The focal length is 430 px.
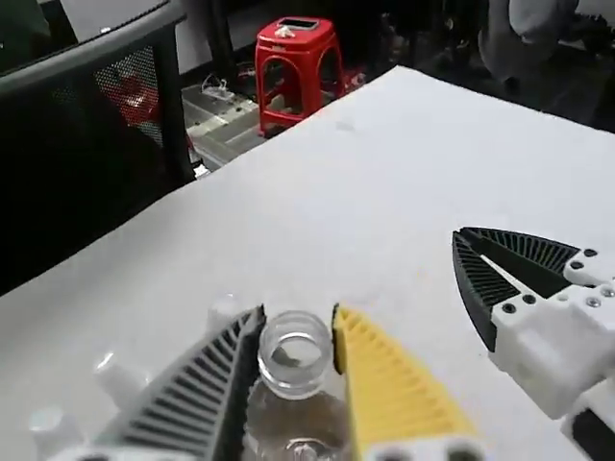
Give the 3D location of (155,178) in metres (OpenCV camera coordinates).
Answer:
(-0.223, -0.077, 0.631)

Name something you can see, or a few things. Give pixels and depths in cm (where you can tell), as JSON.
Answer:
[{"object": "red stool", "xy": [297, 49], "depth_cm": 158.8}, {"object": "clear bottle", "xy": [293, 387]}]

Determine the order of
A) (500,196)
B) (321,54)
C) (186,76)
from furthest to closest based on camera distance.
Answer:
(186,76) > (321,54) > (500,196)

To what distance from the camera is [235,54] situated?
2203mm

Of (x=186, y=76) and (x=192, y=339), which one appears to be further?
(x=186, y=76)

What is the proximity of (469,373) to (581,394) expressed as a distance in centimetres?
17.7

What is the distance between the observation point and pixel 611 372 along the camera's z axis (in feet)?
0.54

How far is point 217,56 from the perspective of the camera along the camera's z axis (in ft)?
6.88

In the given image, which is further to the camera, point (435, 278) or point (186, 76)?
point (186, 76)

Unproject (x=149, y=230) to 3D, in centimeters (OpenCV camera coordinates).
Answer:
(-17.8, 0.0, 48.5)

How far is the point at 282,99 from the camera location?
1.89 metres

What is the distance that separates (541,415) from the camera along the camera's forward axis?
0.31 m

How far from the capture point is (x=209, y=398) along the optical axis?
0.09m

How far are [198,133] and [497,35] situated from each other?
1221 millimetres

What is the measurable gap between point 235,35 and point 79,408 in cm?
214.0

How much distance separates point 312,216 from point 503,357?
0.30 m

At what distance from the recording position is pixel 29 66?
0.37 meters

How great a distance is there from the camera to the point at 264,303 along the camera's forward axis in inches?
15.94
